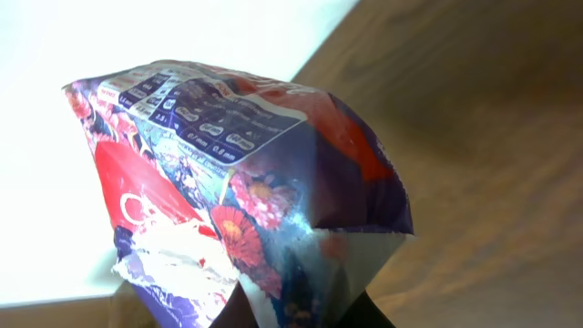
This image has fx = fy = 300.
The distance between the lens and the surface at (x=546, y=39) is 9.2 in.
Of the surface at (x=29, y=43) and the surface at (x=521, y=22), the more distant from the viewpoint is the surface at (x=29, y=43).
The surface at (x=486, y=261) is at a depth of 9.3 in.
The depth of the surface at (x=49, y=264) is 31.0 in.
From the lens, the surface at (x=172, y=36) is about 14.7 in away.
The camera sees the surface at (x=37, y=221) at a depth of 25.1 in.
